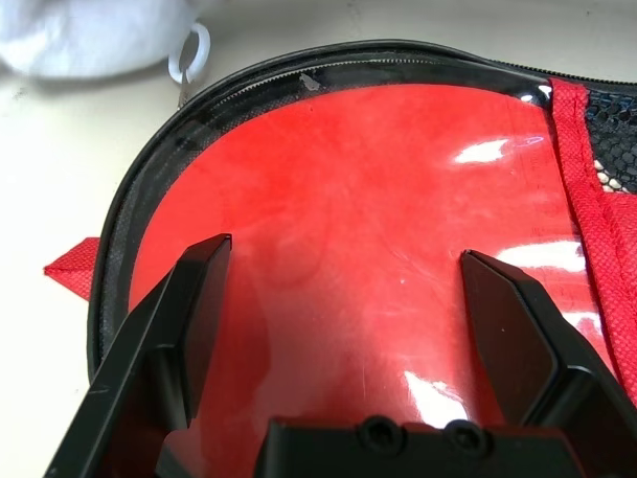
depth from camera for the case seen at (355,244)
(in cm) approx. 13.3 centimetres
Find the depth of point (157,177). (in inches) approx. 5.8 inches
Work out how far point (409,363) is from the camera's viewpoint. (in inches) approx. 4.6 inches
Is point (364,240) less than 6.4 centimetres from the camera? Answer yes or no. no
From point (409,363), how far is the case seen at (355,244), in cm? approx. 4.0 centimetres
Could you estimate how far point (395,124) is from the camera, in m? approx. 0.150 metres
